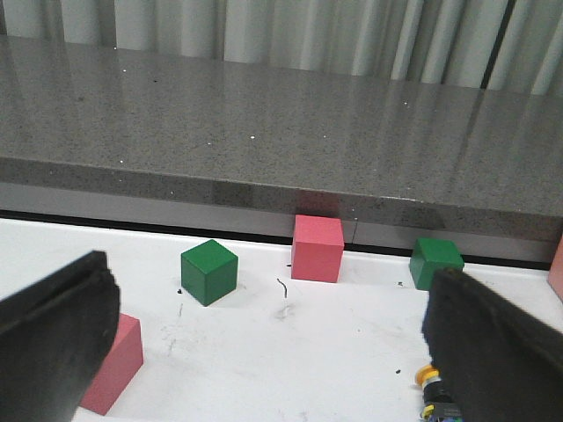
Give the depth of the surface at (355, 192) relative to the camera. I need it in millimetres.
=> 566
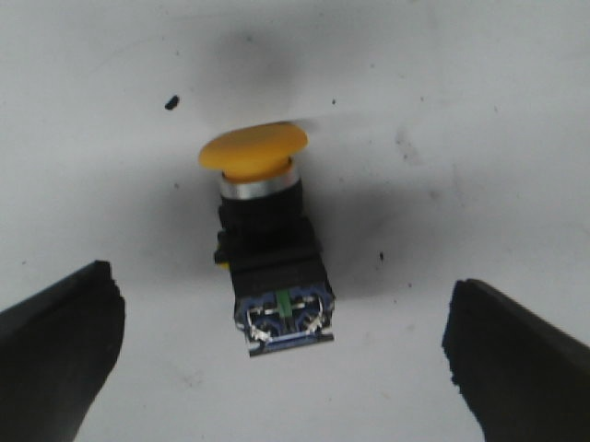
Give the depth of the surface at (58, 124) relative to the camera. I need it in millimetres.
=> 167
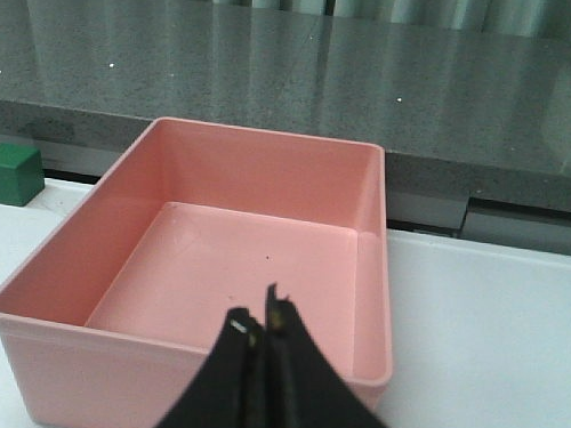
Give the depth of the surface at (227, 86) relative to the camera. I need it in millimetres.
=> 711
